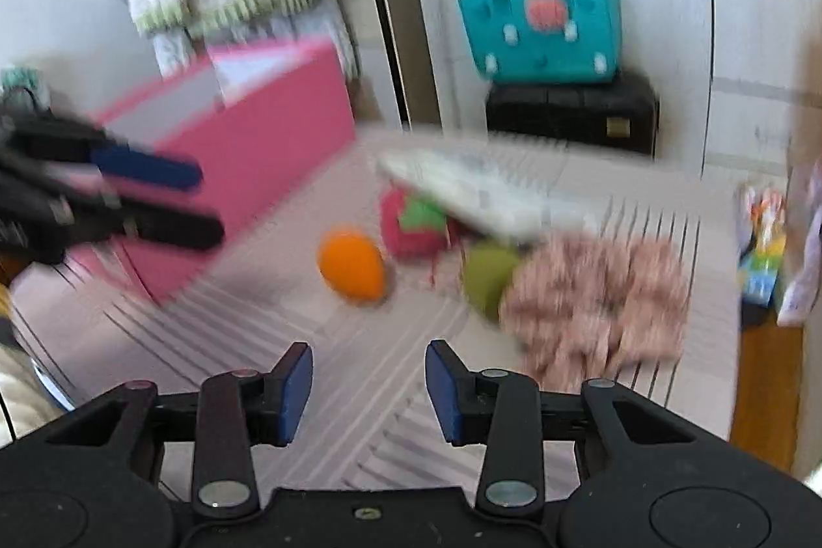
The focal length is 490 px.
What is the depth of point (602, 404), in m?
0.083
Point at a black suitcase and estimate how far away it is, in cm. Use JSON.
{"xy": [616, 115], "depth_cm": 77.9}
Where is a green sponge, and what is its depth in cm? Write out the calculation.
Location: (489, 267)
Opposite edges: (475, 307), (499, 244)
Size in the image = sqrt((499 - 475)^2 + (307 - 244)^2) = 67 px
True size: about 3.6 cm
Distance from the camera = focal length * true size / size in the image = 490 * 3.6 / 67 = 26.3 cm
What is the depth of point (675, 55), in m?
0.819
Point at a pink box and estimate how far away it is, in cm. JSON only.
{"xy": [261, 115], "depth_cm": 37.8}
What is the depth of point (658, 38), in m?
0.820
